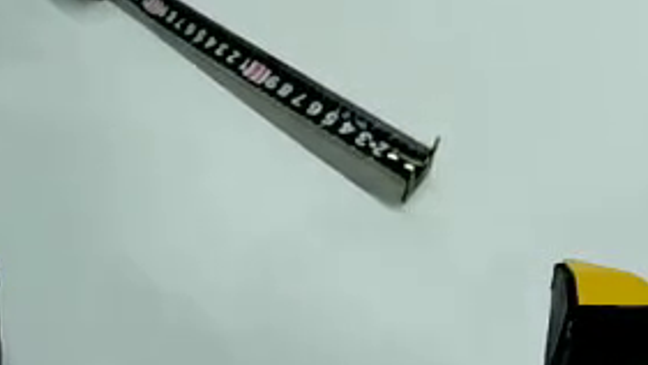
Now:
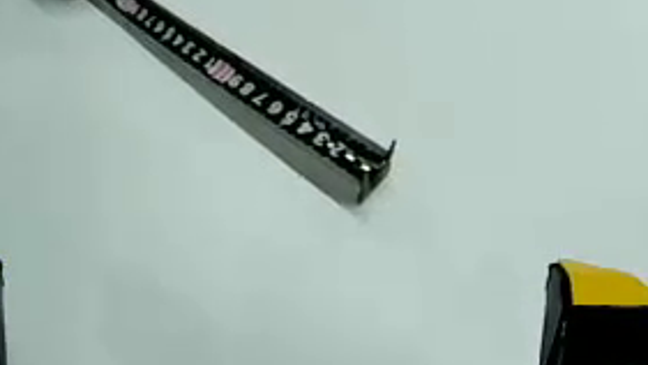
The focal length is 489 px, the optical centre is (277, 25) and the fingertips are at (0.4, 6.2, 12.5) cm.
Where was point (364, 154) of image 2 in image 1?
[408, 153]
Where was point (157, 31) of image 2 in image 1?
[188, 33]
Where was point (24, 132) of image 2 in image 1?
[52, 136]
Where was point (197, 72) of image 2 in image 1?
[231, 74]
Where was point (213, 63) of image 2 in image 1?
[248, 64]
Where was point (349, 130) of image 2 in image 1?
[391, 129]
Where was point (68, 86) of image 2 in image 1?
[96, 89]
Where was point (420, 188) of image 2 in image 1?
[461, 186]
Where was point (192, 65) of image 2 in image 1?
[226, 67]
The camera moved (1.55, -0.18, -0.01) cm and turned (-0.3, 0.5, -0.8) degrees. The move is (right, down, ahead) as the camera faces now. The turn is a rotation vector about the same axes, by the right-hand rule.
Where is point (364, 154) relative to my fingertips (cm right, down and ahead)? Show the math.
Match in image 1: (408, 153)
Lens distortion: small
With the camera's turn undone = (408, 153) rotated by (0.3, -0.5, 0.8) degrees = (401, 152)
Shift in x = 401 − 364 = 37 px
Pixels from centre = 401 − 277 = 124 px
Depth = (focal length × move right − pixels from centre × move ahead) ÷ shift = (489 × 1.55 − 124 × (-0.01)) ÷ 37 = (757.95 − (-1.24)) ÷ 37 = 759.19 ÷ 37 = 20.5 cm
Right of the camera ≈ 3.8 cm
Down from the camera ≈ 5.6 cm
Offset = (right, down, depth) − fingertips = (3.8, 5.6, 20.5) − (0.4, 6.2, 12.5) = (3.4, -0.6, 8.0) cm
Between the fingers? no
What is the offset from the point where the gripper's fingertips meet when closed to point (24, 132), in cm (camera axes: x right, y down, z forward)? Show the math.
Match in image 1: (52, 136)
Lens distortion: too large to triangulate
Estimated depth ≈ 23.8 cm
Right of the camera ≈ -13.9 cm
Down from the camera ≈ 5.9 cm
Offset = (right, down, depth) − fingertips = (-13.9, 5.9, 23.8) − (0.4, 6.2, 12.5) = (-14.3, -0.3, 11.3) cm
Between the fingers? no
